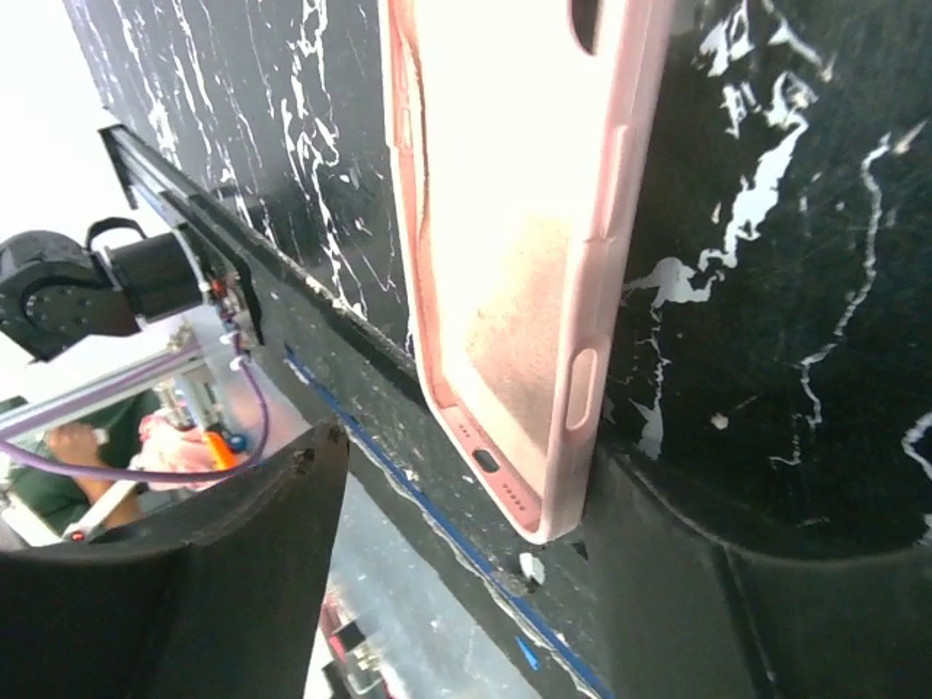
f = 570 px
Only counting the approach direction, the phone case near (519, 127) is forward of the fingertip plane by 22 mm.
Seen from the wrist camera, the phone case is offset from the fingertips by 11 mm right.
